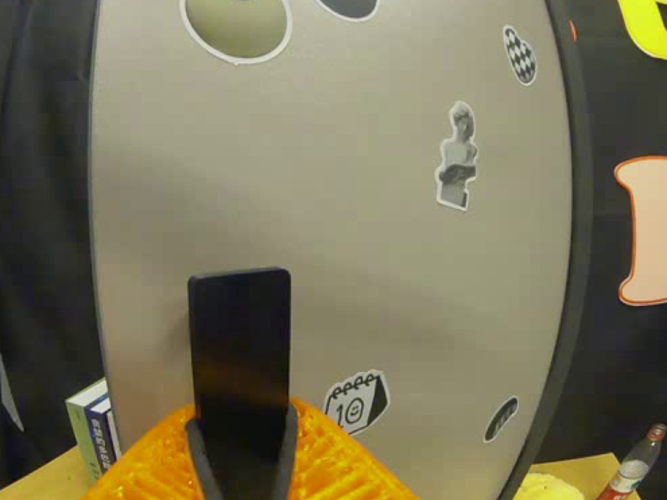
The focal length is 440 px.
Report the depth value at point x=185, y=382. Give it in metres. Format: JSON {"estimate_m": 0.138}
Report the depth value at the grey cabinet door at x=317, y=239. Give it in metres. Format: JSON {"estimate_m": 0.167}
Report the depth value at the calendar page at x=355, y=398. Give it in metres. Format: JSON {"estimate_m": 0.192}
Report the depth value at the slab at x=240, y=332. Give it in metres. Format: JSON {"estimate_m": 0.132}
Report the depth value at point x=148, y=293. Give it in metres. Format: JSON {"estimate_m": 0.128}
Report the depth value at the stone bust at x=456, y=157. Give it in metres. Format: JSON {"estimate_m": 0.212}
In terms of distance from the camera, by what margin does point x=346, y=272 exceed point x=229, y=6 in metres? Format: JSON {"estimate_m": 0.044}
